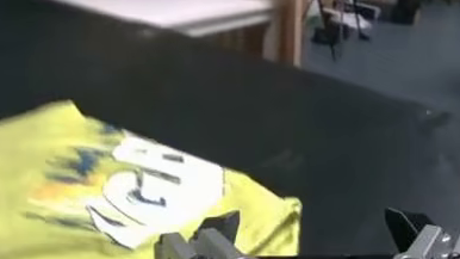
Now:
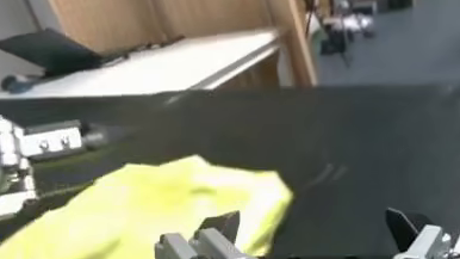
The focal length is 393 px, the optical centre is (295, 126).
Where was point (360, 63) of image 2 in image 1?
[347, 62]
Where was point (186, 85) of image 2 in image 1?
[166, 23]
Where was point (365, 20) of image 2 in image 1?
[364, 22]
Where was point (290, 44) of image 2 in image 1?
[284, 20]
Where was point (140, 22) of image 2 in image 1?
out of view
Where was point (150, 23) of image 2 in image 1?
out of view
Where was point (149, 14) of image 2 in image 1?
out of view
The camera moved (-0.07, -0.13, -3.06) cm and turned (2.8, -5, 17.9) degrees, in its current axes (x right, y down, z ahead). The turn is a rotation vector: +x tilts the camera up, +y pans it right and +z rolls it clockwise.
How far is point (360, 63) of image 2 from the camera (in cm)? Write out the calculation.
Match in image 1: (347, 62)
Lens distortion: small
Corrected for the turn = (347, 62) rotated by (-2.8, 5, -17.9) degrees = (362, 62)
Parallax in x = 362 - 360 = 2 px, too small to triangulate
Estimated depth ~ 346.0 cm
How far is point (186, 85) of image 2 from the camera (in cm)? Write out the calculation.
Match in image 1: (166, 23)
Lens distortion: small
Corrected for the turn = (166, 23) rotated by (-2.8, 5, -17.9) degrees = (182, 83)
Parallax in x = 182 - 186 = -4 px, too small to triangulate
Estimated depth ~ 99.5 cm
